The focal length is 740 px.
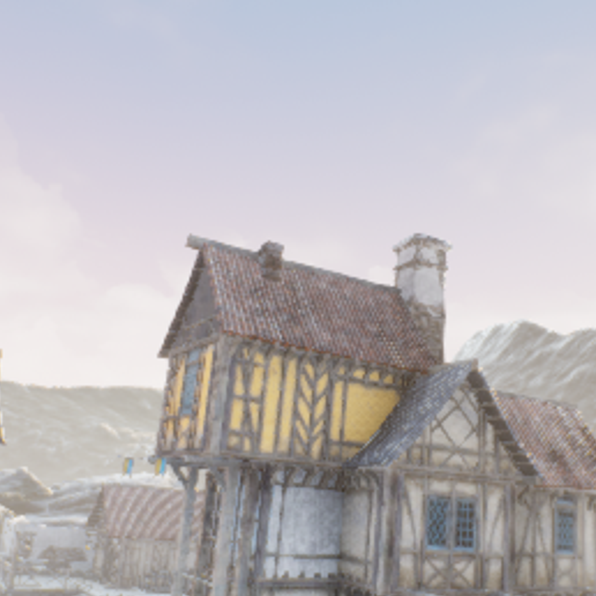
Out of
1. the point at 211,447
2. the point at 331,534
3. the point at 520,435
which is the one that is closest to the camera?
the point at 211,447

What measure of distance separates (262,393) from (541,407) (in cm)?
1089

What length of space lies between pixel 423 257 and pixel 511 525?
353 inches

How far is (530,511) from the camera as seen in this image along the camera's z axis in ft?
70.4

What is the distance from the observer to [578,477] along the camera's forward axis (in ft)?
73.2

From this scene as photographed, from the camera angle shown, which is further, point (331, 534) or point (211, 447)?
point (331, 534)

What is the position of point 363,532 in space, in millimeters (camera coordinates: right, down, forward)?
(1806, 6196, 19063)

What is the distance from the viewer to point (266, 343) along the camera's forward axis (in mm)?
19281

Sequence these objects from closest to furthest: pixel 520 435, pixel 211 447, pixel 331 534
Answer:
pixel 211 447 → pixel 331 534 → pixel 520 435

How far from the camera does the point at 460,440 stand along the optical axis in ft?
64.5

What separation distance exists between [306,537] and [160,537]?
2980cm

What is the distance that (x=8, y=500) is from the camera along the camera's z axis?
63.6m

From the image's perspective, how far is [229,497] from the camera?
19067 millimetres

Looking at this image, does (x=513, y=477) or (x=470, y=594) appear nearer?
(x=470, y=594)

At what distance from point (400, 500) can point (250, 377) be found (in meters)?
4.92

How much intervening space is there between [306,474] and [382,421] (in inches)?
106

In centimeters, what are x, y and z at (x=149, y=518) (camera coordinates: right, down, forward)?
(-920, 1427, 4773)

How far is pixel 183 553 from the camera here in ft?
68.9

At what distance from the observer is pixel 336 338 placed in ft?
67.9

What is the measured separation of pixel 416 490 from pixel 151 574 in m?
30.4

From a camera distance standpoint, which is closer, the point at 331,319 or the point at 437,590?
the point at 437,590

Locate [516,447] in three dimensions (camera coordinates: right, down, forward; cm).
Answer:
(607, 419, 1979)

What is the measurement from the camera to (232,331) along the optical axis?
61.2ft
